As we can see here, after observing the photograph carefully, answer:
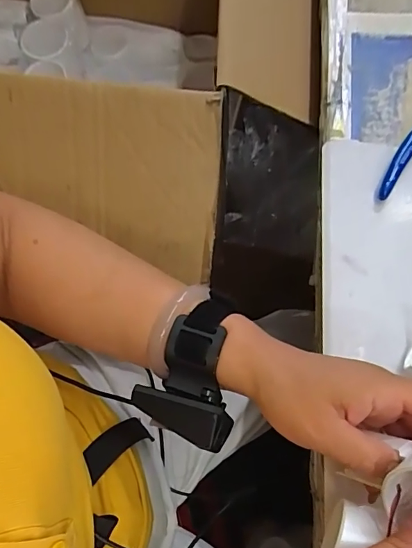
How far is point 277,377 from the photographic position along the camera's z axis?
249 mm

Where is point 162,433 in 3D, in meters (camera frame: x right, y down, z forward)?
(-0.043, 0.170, 0.426)

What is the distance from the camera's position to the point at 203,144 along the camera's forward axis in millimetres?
407

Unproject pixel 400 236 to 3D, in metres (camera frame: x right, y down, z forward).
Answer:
(0.153, -0.020, 0.350)

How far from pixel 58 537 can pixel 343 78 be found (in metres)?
0.407

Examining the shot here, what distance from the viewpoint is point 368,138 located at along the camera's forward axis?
39.5 centimetres

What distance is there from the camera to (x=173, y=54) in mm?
732

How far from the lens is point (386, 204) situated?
0.364 metres

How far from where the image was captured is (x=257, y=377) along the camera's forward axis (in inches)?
9.97

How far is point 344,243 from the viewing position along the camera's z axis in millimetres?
349

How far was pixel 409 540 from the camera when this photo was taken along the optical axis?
0.180 metres

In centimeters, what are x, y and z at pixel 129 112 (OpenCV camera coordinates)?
(-5.6, -11.1, 40.3)

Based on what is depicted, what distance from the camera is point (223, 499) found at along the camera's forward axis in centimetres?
80.2

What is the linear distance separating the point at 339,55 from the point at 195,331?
0.284 meters

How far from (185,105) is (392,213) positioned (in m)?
0.183

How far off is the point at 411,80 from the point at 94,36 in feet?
1.567

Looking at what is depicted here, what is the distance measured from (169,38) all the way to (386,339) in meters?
0.565
